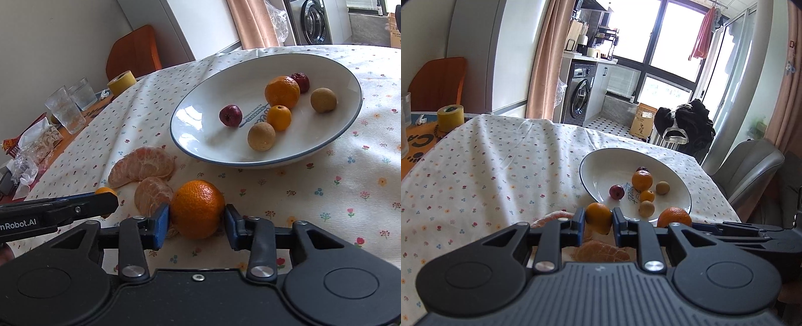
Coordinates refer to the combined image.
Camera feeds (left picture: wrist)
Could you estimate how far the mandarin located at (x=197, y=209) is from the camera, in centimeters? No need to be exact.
~13 centimeters.

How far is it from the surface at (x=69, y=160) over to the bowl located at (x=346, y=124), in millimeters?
~459 millimeters.

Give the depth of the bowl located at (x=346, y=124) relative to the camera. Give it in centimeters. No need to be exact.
~13 centimeters.

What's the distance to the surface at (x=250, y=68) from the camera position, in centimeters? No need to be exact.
~28 centimeters.

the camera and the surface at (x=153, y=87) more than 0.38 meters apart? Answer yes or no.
Yes.

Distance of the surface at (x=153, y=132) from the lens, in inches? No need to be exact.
~13 inches.

